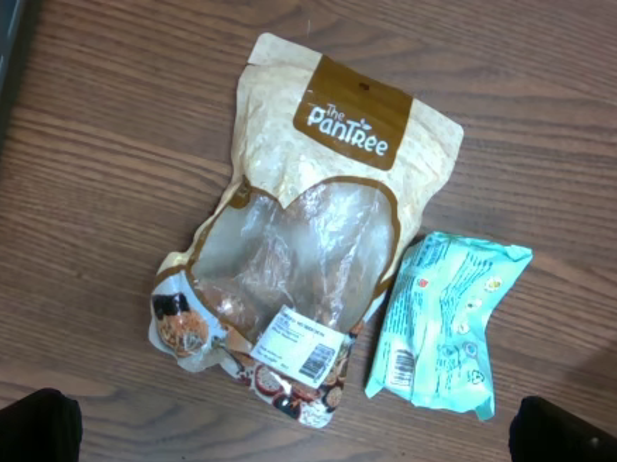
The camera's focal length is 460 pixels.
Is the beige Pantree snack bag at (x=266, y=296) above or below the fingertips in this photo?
above
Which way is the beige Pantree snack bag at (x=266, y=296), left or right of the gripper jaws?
left
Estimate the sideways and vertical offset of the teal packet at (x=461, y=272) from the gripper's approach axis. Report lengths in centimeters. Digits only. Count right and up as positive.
10.6, -6.3
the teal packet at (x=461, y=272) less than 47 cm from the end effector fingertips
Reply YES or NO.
YES
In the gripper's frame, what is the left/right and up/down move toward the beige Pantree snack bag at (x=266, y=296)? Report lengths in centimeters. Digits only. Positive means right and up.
-1.4, -7.2
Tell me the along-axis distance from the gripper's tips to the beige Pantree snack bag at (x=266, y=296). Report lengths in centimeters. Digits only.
16.6
